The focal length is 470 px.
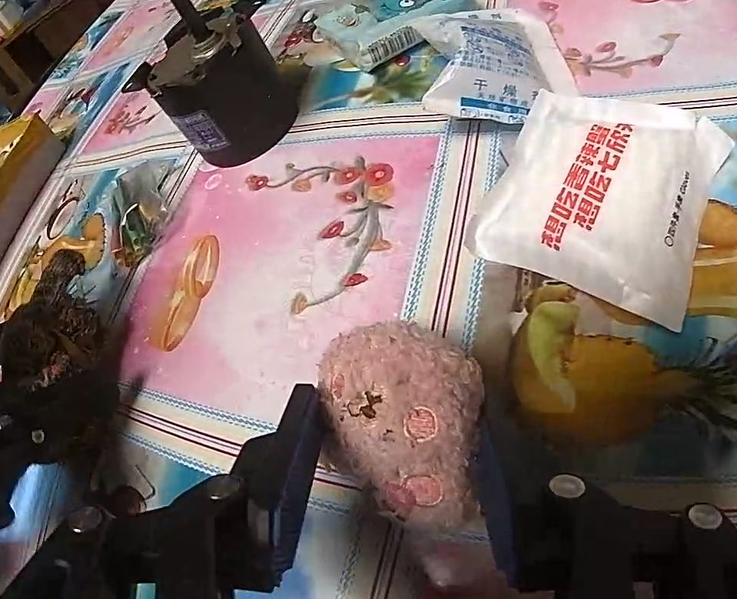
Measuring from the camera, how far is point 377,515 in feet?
0.41

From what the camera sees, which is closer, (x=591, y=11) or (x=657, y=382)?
(x=657, y=382)

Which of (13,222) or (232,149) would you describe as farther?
(13,222)

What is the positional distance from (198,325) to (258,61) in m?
0.12

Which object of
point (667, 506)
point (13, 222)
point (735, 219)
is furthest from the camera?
point (13, 222)

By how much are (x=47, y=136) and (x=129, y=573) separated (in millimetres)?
366

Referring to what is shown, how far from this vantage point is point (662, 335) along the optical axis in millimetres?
118

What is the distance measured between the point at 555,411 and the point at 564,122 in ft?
0.32

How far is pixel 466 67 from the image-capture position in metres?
0.16

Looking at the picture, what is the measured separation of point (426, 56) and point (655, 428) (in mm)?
197

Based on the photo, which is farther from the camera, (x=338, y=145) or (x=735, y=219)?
(x=338, y=145)

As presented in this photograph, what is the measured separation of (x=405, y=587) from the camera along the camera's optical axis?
4.42 inches

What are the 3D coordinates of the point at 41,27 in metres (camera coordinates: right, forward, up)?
(-1.267, 1.262, 1.003)

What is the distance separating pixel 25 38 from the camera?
1491 mm

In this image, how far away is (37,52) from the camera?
5.199 feet

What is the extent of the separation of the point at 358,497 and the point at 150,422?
8.9 centimetres

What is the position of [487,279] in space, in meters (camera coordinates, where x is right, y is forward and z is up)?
(0.038, 0.148, 0.006)

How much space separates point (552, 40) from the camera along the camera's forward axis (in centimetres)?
18.4

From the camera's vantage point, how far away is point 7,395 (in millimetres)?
130

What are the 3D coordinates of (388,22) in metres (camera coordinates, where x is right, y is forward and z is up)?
(0.008, 0.210, 0.139)

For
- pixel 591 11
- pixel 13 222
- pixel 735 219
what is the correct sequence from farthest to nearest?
pixel 13 222
pixel 591 11
pixel 735 219

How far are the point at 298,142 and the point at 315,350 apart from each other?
10.7cm

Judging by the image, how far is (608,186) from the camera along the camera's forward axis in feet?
0.42
